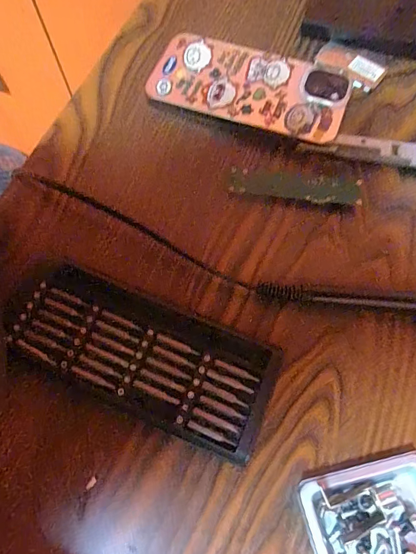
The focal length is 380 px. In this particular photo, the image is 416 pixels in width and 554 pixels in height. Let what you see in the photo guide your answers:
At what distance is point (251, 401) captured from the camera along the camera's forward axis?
7.97 inches

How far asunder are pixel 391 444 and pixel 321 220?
0.453 ft

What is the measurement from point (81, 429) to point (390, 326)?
18.6 cm

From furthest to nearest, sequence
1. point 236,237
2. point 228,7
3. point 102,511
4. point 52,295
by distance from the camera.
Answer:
point 228,7 → point 236,237 → point 52,295 → point 102,511

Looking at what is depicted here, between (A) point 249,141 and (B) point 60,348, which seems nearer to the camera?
(B) point 60,348

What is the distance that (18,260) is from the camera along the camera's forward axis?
231 mm

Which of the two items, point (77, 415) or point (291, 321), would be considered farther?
point (291, 321)

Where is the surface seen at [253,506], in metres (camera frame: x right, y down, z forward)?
(0.023, 0.118, 0.197)

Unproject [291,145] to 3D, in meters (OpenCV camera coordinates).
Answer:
(0.057, -0.090, 0.262)

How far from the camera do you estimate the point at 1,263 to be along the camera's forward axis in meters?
0.226

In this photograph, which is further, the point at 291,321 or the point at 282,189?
the point at 282,189

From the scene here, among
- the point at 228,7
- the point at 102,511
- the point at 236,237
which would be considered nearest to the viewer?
the point at 102,511

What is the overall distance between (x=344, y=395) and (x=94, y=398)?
0.139 metres

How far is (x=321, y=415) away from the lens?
212mm

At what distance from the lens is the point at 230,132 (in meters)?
0.268

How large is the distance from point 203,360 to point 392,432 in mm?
110

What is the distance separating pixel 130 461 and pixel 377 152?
0.801 feet

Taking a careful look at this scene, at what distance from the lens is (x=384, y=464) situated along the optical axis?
0.645 ft

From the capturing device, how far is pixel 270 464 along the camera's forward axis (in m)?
0.204

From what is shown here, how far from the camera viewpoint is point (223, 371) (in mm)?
208

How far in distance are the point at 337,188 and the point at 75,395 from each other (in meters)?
0.206

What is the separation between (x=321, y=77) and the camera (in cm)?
27.2

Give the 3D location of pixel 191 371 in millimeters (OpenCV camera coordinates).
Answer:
(-9, 52, 208)
